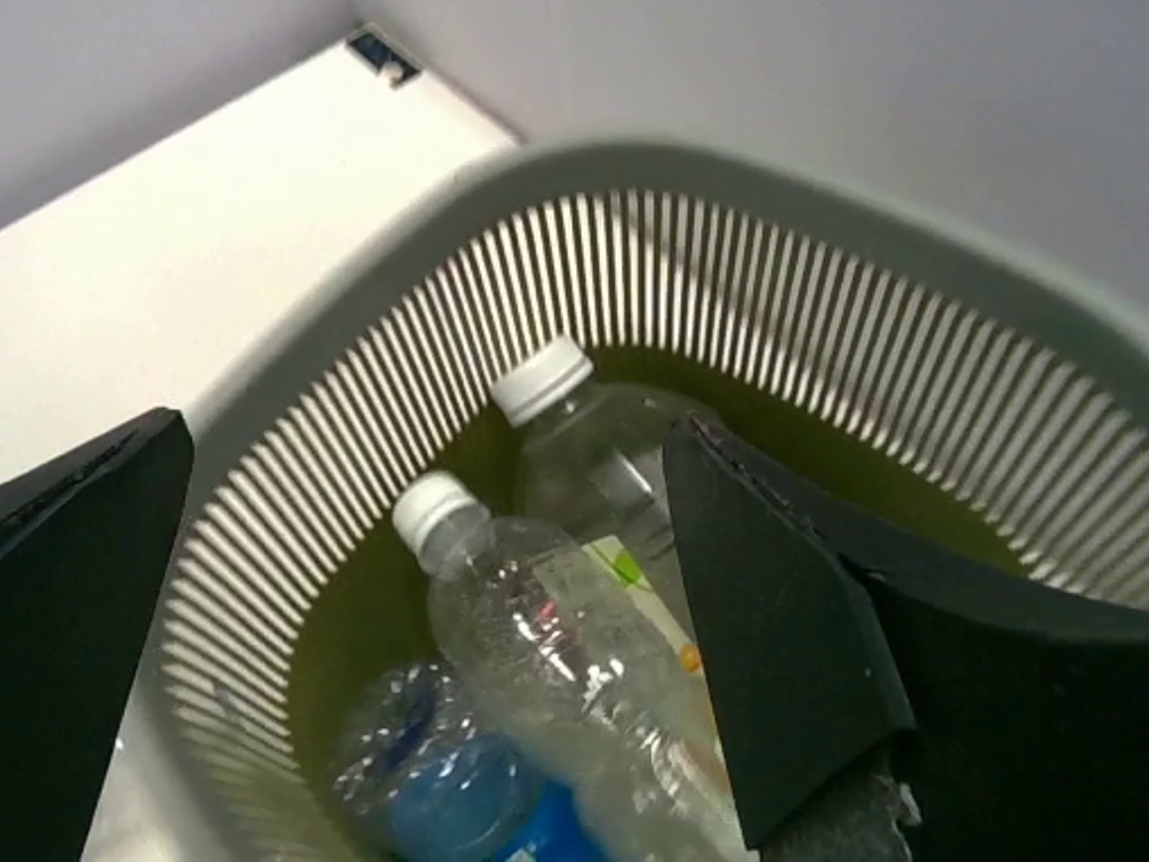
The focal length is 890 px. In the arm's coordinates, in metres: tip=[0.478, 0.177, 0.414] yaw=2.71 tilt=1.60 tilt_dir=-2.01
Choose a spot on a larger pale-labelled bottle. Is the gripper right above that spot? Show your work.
Larger pale-labelled bottle: at (566, 668)
Spot straight below the gripper: (536, 765)
Offset right in the image ≈ 0.012 m
Offset up in the image ≈ 0.026 m
Image right, in the arm's axes = (cos(yaw), sin(yaw)) = (cos(2.71), sin(2.71)) = (-0.908, 0.418)
Image up, in the arm's axes = (-sin(yaw), cos(yaw)) = (-0.418, -0.908)
Move = offset right × image right + offset up × image up = 0.012 × (-0.908, 0.418) + 0.026 × (-0.418, -0.908) = (-0.022, -0.019) m
New position = tip + move = (0.478, 0.177) + (-0.022, -0.019) = (0.456, 0.158) m
Length of the move = √((-0.022)² + (-0.019)²) = 0.029 m
Lined up (within 0.02 m)? 0.029 ≥ 0.02, so no
